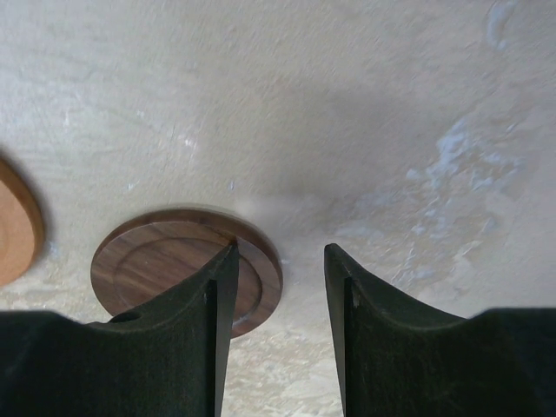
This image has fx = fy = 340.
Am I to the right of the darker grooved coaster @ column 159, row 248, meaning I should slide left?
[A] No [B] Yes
[B]
